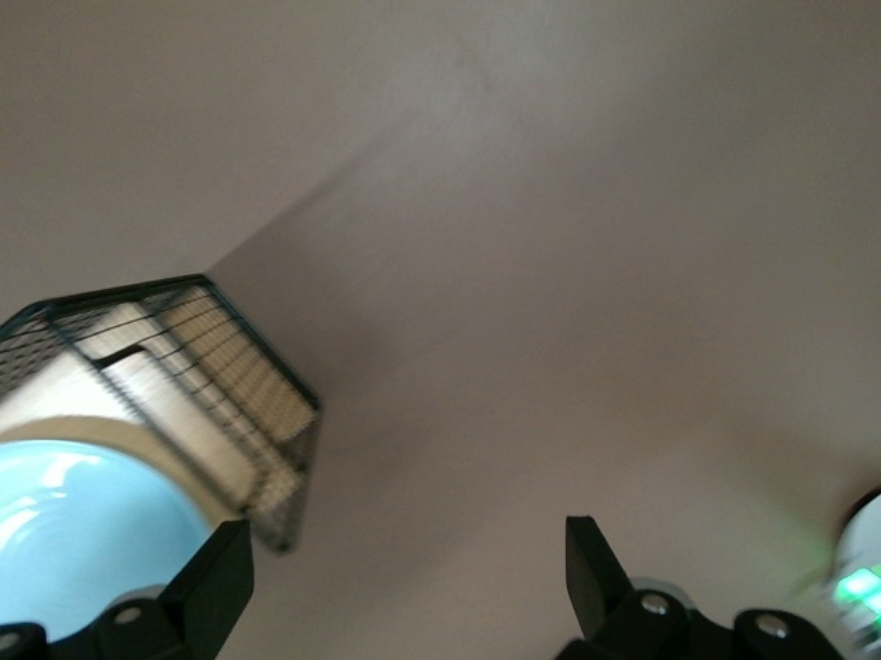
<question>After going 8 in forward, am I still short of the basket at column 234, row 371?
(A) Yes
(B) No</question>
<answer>(A) Yes</answer>
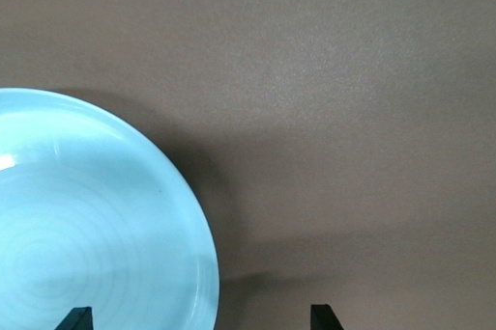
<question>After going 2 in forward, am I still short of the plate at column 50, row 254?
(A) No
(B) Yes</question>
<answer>(A) No</answer>
